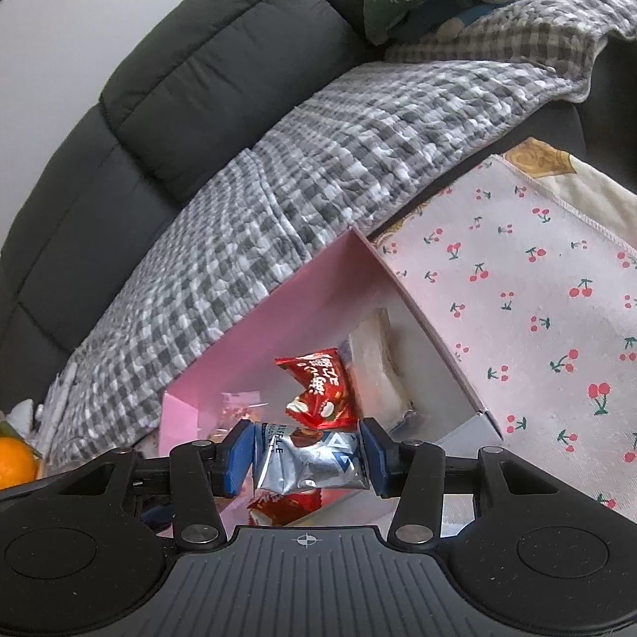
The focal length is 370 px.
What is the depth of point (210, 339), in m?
0.36
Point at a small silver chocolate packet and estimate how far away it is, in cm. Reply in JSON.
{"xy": [295, 458], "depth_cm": 12.1}
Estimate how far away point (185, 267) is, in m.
0.44
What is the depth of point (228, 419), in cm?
28.3
